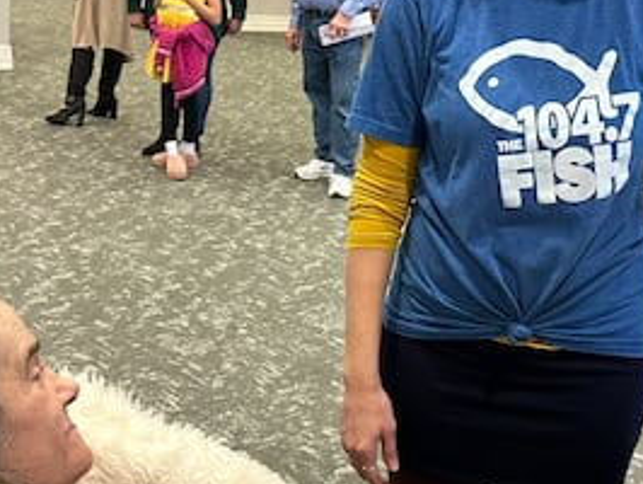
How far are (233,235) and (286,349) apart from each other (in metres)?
1.10

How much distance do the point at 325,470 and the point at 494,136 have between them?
146 cm

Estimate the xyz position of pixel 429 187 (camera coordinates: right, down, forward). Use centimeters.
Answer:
(14, -7, 134)

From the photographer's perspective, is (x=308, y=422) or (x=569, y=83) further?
(x=308, y=422)

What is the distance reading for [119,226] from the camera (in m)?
4.19

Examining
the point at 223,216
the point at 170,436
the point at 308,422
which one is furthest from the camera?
the point at 223,216

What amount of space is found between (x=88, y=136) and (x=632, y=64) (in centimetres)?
460

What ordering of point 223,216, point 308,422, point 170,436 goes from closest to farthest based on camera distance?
point 170,436 → point 308,422 → point 223,216

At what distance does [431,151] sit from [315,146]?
416 centimetres

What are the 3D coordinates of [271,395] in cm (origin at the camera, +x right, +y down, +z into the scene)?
(-13, 41, 289)

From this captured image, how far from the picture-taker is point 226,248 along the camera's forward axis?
13.3ft

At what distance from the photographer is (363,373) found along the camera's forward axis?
4.49 ft

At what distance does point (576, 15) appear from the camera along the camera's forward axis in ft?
4.09

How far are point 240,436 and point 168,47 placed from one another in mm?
2647

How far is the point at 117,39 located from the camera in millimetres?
5741

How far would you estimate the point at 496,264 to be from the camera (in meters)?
1.30

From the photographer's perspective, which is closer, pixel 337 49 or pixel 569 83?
pixel 569 83

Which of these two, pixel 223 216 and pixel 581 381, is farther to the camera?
pixel 223 216

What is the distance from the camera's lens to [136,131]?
225 inches

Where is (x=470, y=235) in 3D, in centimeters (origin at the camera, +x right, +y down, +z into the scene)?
(19, -1, 130)

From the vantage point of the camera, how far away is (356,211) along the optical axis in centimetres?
139

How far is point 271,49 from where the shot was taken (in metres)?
9.52

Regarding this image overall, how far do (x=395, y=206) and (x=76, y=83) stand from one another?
15.3 ft
